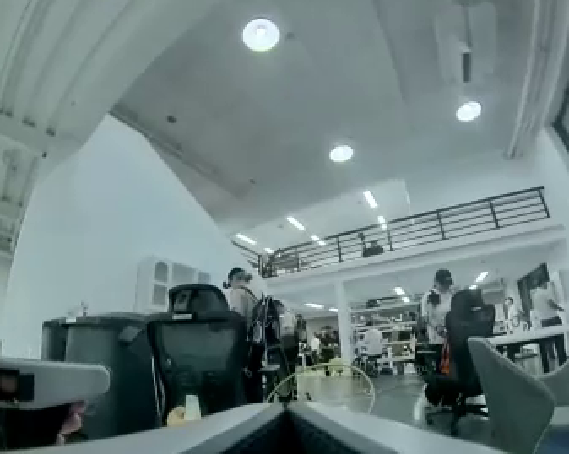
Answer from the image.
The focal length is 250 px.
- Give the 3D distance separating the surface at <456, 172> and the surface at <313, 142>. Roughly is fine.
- The distance is about 12 ft.
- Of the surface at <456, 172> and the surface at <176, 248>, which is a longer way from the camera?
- The surface at <456, 172> sits farther back.
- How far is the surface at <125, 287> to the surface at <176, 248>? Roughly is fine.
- Around 3 ft.
